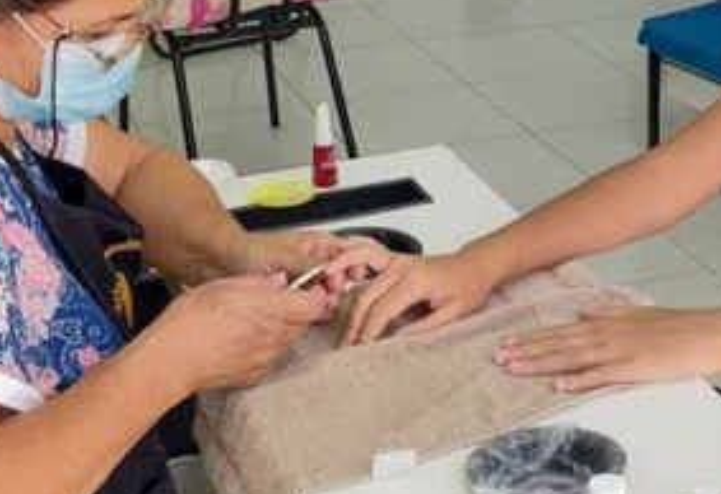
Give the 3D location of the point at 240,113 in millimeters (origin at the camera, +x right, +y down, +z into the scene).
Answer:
(-346, -388, 4419)

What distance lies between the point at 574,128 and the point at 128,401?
310cm

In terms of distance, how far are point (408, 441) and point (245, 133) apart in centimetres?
305

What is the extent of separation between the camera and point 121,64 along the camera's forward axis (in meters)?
1.27

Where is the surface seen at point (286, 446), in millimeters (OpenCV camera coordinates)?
(-61, 167, 1272)

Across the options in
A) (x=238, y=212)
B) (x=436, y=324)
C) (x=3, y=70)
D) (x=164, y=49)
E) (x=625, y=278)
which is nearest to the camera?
(x=3, y=70)

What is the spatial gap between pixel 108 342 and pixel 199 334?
0.36ft

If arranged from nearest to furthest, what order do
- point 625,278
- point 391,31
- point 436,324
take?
point 436,324 < point 625,278 < point 391,31

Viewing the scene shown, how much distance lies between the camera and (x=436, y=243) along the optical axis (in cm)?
166

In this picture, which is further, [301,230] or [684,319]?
[301,230]

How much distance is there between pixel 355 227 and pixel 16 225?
1.95 ft

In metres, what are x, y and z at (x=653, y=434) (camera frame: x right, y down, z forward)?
(0.25, 0.16, 1.26)

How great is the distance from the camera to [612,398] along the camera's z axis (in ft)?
4.29

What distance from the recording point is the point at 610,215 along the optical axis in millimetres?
1627

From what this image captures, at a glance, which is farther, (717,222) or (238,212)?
(717,222)

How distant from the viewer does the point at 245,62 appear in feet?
16.0

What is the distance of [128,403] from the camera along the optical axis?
116 centimetres

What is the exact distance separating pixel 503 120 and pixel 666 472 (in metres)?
3.05

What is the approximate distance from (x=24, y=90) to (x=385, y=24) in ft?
13.2

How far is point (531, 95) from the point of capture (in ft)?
14.5

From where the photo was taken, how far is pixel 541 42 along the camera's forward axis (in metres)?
4.90

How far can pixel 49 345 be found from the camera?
3.96 feet
